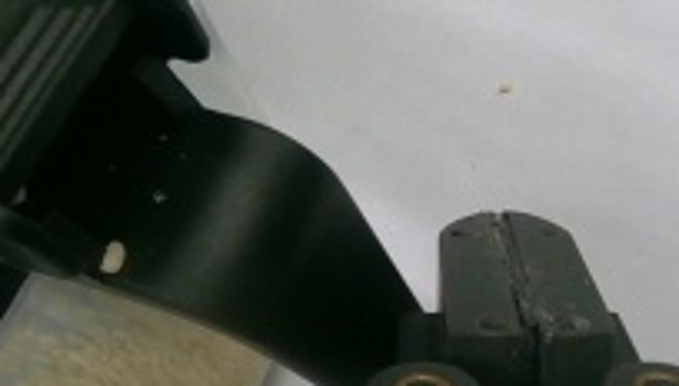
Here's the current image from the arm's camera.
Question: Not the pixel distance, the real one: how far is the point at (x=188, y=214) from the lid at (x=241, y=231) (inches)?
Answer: 0.2 inches

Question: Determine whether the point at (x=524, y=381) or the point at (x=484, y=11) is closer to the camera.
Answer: the point at (x=524, y=381)

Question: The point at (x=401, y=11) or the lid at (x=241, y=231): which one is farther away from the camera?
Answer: the point at (x=401, y=11)

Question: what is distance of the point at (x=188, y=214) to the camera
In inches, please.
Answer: 3.1 inches

